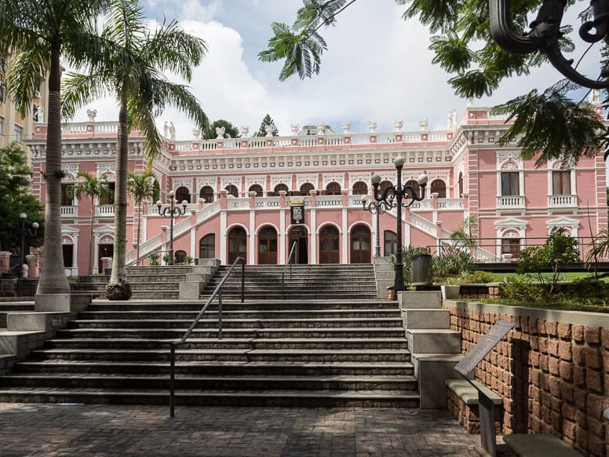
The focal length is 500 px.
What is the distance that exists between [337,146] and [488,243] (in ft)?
37.1

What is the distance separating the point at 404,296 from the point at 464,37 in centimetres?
478

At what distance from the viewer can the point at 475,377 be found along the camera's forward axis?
22.7 feet

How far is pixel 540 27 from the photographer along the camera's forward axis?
2756 millimetres

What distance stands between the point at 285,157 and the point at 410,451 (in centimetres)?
2876

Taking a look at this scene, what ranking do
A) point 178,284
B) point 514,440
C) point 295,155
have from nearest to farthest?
point 514,440 < point 178,284 < point 295,155

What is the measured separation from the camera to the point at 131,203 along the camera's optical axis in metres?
31.2

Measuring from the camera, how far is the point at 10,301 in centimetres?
1458

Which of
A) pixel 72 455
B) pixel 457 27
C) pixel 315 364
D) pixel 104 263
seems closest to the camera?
pixel 72 455

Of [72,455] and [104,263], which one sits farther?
[104,263]

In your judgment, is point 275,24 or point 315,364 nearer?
point 275,24

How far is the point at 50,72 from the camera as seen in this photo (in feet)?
35.9

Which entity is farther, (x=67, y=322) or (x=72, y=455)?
(x=67, y=322)

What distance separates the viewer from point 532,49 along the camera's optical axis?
2.83m

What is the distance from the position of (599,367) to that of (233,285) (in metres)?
13.4

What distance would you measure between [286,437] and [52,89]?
892cm

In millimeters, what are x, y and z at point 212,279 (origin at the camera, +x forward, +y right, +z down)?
(16992, -3082, 1696)

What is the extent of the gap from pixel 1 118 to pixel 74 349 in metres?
36.3

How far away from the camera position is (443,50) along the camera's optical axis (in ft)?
21.5

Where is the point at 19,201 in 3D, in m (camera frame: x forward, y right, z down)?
(28.49, -15.85, -1.50)

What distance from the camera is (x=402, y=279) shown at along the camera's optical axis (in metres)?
11.4

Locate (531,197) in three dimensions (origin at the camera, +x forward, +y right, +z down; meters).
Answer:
(27.93, 12.73, -1.73)

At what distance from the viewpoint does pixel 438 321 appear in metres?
8.44
